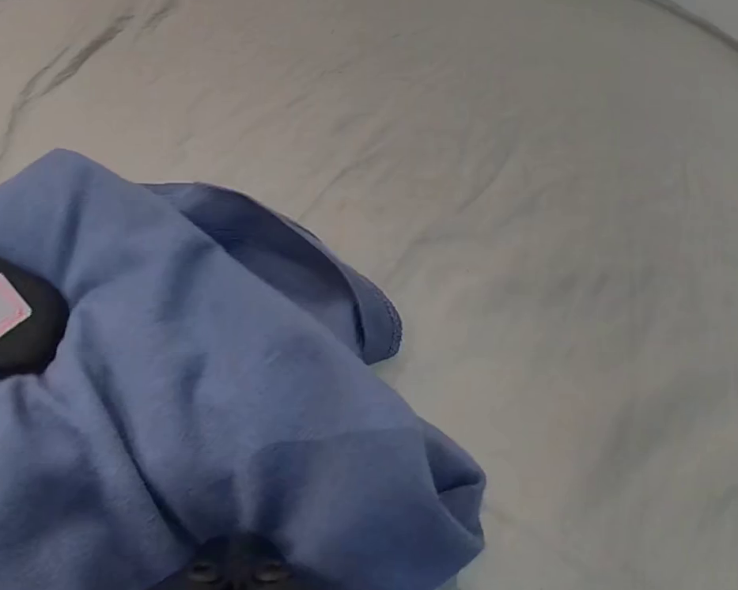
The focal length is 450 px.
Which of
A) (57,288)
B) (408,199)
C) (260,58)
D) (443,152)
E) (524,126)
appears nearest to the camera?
(57,288)

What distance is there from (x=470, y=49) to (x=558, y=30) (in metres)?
0.169

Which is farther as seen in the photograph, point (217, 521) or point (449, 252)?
point (449, 252)

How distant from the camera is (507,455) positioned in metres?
0.135

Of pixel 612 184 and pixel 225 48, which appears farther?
pixel 225 48

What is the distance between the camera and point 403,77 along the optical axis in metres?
0.281

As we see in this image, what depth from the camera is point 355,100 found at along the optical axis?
255 mm

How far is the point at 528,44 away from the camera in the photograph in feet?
1.171

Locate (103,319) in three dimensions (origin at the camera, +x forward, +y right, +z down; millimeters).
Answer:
(112, -75, 6)

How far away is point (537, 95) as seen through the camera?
0.290 meters

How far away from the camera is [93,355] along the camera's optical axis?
10.8cm

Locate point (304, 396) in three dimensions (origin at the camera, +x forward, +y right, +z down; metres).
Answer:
(0.105, -0.015, 0.024)

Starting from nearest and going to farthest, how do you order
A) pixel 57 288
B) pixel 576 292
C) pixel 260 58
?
pixel 57 288, pixel 576 292, pixel 260 58

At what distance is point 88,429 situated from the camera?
97 millimetres

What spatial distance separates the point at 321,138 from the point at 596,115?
0.668ft

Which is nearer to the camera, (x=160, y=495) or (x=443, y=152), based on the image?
(x=160, y=495)

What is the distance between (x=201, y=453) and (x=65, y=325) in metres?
0.063

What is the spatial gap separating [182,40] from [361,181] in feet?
0.774

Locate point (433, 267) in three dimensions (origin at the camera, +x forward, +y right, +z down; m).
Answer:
(0.179, 0.026, -0.011)

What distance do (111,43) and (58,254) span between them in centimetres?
31.6

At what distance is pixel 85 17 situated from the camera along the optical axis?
380mm

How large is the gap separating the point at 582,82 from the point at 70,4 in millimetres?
602

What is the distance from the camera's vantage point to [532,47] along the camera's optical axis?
353 millimetres
